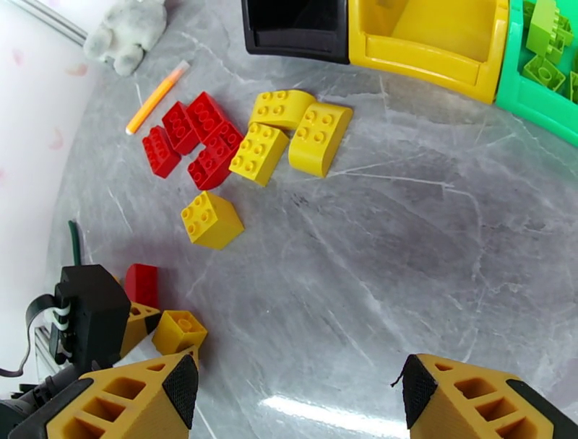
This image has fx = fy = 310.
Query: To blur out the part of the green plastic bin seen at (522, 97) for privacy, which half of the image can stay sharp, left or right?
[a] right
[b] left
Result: b
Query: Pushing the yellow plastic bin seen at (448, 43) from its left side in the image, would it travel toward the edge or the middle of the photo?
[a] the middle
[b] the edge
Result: b
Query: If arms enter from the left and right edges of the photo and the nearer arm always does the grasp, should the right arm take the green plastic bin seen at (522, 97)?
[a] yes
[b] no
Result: a
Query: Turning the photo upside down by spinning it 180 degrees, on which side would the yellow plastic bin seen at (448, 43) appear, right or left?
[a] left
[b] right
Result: a
